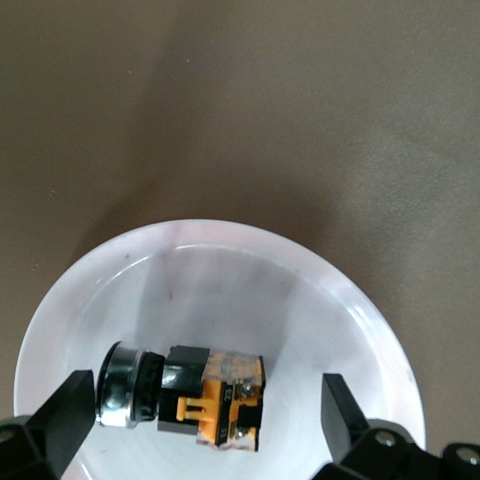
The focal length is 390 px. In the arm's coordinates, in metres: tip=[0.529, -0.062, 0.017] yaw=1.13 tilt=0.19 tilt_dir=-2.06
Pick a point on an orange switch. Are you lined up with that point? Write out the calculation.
Orange switch: pixel (190, 395)
Where the gripper would land: (211, 382)
Gap right in the image ≈ -0.005 m
Gap up in the image ≈ 0.002 m
Image right, in the arm's axes = (cos(yaw), sin(yaw)) = (cos(1.13), sin(1.13)) = (0.427, 0.904)
Image up, in the arm's axes = (-sin(yaw), cos(yaw)) = (-0.904, 0.427)
Move = gap right × image right + gap up × image up = -0.005 × (0.427, 0.904) + 0.002 × (-0.904, 0.427) = (-0.004, -0.004) m
New position = tip + move = (0.529, -0.062) + (-0.004, -0.004) = (0.525, -0.066) m
Distance to move = √((-0.004)² + (-0.004)²) = 0.006 m
Lined up (within 0.02 m)? 0.006 < 0.02, so yes
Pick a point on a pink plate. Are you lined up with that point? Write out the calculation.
Pink plate: pixel (214, 251)
Where the gripper would land: (211, 382)
Gap right in the image ≈ -0.002 m
Gap up in the image ≈ 0.054 m
Image right, in the arm's axes = (cos(yaw), sin(yaw)) = (cos(1.13), sin(1.13)) = (0.427, 0.904)
Image up, in the arm's axes = (-sin(yaw), cos(yaw)) = (-0.904, 0.427)
Move = gap right × image right + gap up × image up = -0.002 × (0.427, 0.904) + 0.054 × (-0.904, 0.427) = (-0.050, 0.021) m
New position = tip + move = (0.529, -0.062) + (-0.050, 0.021) = (0.479, -0.041) m
Distance to move = √((-0.050)² + 0.021²) = 0.054 m
Lined up (within 0.02 m)? 0.054 ≥ 0.02, so no
